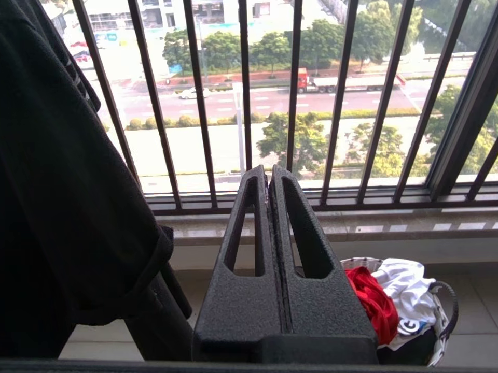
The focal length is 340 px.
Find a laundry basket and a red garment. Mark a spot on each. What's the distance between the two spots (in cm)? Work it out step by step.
Laundry basket: pixel (356, 261), depth ≈ 97.1 cm
Red garment: pixel (372, 300), depth ≈ 78.6 cm
Difference across the image ≈ 6.1 cm
Depth difference = 97.1 − 78.6 = 18.5 cm
Total distance = √(difference across the image² + depth difference²) = √(6.1² + 18.5²) = 19.5 cm
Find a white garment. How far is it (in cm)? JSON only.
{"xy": [405, 282], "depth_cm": 88.9}
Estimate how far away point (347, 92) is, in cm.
91.3
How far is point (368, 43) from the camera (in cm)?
82.1
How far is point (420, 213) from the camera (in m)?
1.161
